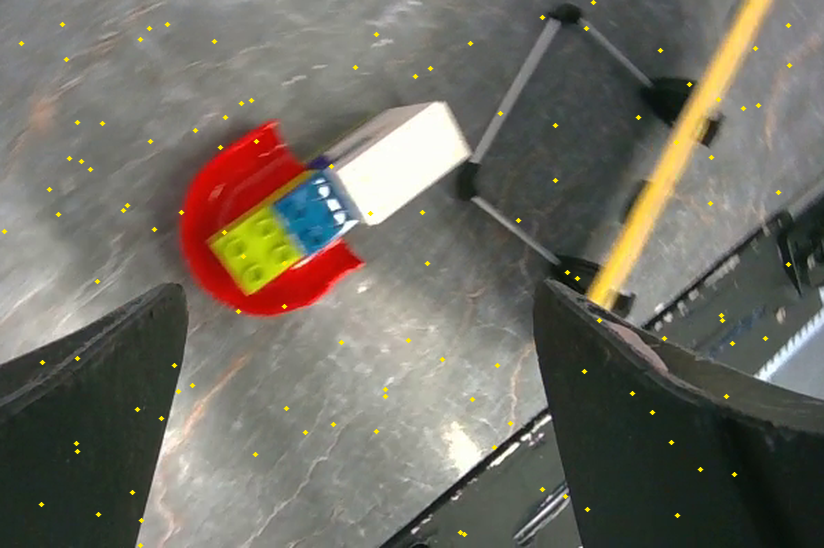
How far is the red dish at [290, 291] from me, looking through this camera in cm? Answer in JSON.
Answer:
{"estimate_cm": 32.5}
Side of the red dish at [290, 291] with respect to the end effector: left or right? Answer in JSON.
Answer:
{"estimate": "left"}
